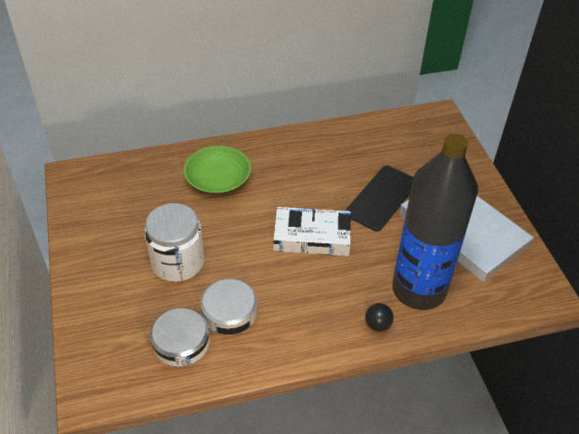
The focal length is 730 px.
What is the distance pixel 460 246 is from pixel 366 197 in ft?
0.895

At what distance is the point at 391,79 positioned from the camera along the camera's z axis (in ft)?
5.365

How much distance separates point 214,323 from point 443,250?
0.348 m

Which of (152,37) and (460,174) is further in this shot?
(152,37)

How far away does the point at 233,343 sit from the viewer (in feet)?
3.547

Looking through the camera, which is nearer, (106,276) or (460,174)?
(460,174)

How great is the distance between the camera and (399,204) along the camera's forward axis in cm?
126.5

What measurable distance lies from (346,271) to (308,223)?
0.101 metres

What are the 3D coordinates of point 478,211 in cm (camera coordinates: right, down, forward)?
(32.0, -1.0, 123.5)

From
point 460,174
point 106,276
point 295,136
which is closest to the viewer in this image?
point 460,174

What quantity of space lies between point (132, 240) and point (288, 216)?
0.862ft

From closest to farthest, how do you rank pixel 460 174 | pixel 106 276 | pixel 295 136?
pixel 460 174, pixel 106 276, pixel 295 136

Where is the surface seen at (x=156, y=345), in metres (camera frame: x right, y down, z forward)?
(-0.191, 0.184, 1.037)

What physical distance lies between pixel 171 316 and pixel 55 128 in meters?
0.626

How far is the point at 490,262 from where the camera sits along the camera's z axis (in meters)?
1.160

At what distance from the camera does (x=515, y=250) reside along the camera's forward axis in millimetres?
1178

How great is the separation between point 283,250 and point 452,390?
0.950 metres

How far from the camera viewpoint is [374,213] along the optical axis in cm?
124.9

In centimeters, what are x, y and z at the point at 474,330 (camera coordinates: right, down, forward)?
(28.1, 17.2, 110.3)

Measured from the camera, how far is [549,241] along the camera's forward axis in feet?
4.904

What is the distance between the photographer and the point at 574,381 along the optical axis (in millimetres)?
1494

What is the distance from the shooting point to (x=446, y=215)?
964 mm
